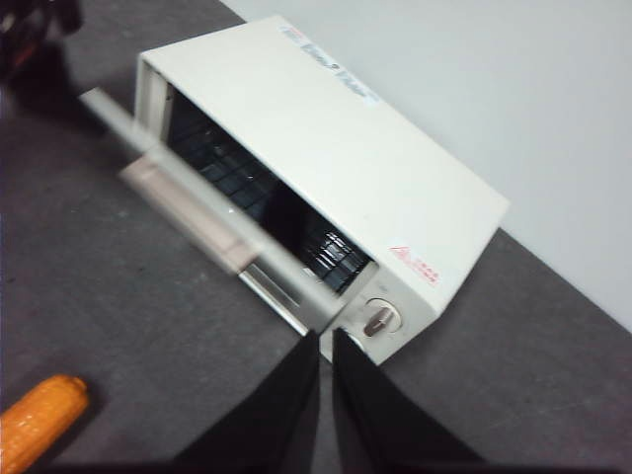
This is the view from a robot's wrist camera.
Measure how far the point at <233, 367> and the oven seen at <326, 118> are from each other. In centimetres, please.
roughly 28.3 centimeters
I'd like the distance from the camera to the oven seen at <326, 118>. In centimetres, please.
roughly 45.7 centimeters
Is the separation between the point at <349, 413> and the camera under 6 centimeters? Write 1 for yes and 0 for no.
0
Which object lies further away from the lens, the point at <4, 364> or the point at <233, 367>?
the point at <233, 367>
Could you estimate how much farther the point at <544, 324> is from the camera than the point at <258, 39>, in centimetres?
roughly 21.5 centimeters
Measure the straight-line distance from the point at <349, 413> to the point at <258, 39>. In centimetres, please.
roughly 48.2 centimeters
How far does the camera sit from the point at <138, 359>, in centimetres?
roughly 45.2 centimeters
